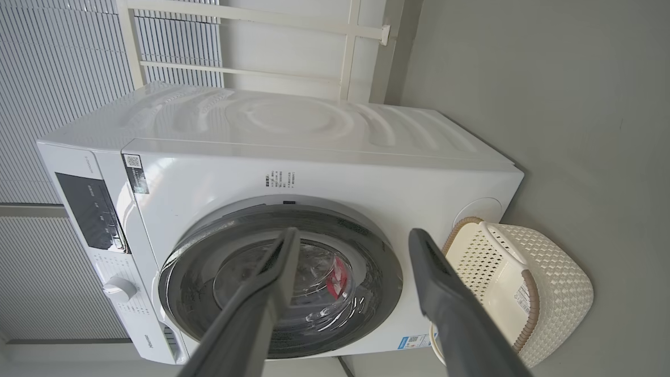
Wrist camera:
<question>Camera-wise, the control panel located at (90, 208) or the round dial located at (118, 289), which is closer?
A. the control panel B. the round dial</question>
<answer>A.</answer>
